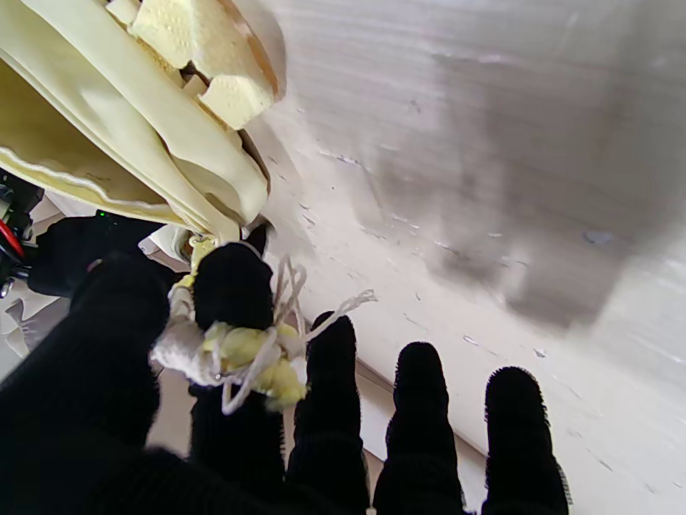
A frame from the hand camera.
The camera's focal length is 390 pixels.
Pixel (254, 142) to the table at (530, 215), how far?
A. 99mm
B. 151mm
B
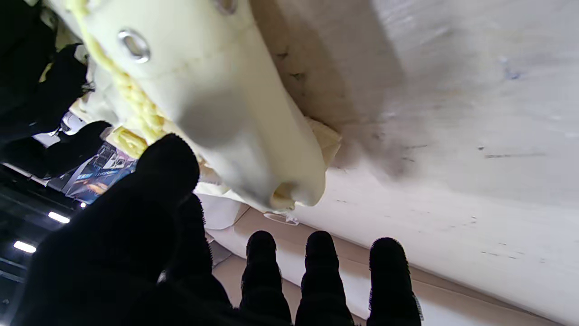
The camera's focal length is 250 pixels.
The bag at (212, 91) to pixel (508, 160), how far?
A. 176mm
B. 122mm
B
